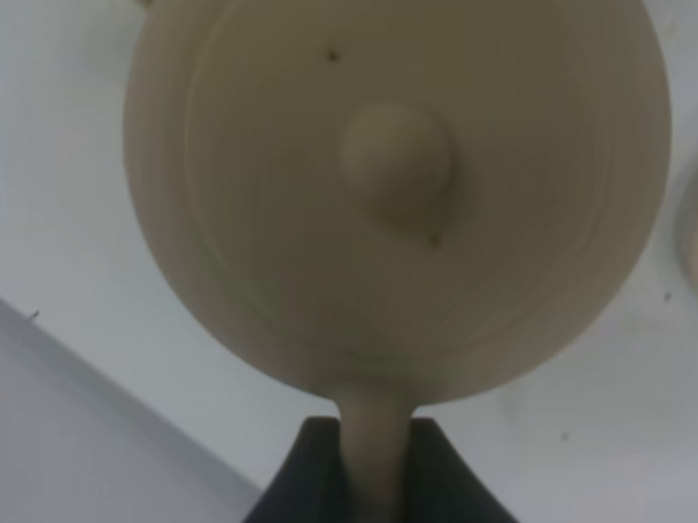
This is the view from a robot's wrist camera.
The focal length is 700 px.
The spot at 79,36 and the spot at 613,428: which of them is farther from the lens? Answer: the spot at 613,428
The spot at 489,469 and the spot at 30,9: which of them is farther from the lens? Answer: the spot at 489,469
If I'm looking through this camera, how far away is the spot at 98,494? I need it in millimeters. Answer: approximately 378 millimetres
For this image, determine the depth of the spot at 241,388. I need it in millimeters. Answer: approximately 329 millimetres
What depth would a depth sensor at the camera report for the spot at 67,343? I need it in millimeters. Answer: approximately 339 millimetres
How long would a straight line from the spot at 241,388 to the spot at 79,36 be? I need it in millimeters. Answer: approximately 168 millimetres
